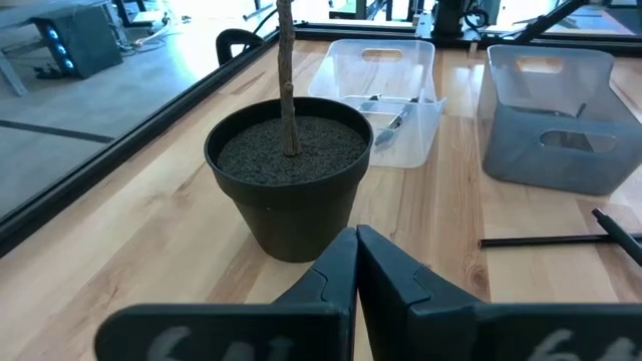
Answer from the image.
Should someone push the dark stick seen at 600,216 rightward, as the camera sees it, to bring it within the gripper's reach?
no
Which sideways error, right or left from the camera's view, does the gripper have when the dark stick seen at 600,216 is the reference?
left
